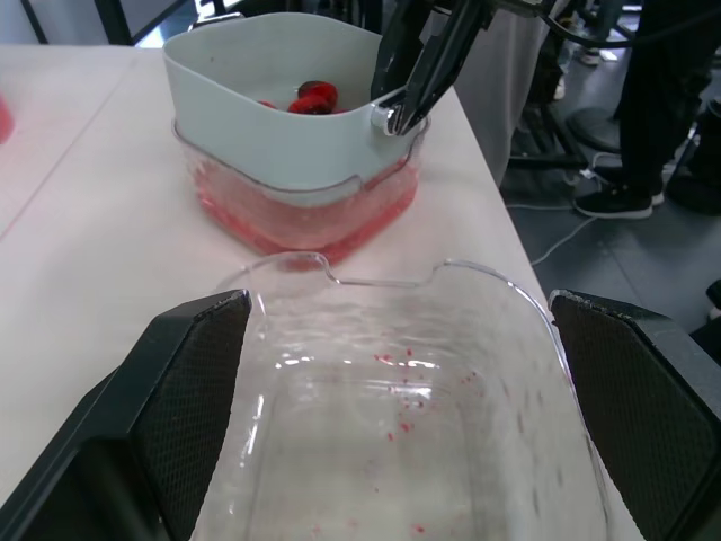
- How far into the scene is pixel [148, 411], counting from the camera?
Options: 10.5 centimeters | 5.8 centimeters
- 5.8 centimeters
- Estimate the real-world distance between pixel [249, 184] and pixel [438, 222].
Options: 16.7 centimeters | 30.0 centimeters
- 16.7 centimeters
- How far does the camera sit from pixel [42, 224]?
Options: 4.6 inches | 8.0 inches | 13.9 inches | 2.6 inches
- 13.9 inches
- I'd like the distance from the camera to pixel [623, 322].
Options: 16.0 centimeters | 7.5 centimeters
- 7.5 centimeters
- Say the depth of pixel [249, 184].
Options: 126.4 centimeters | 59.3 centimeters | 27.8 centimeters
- 27.8 centimeters
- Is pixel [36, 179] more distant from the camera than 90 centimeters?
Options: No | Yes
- No
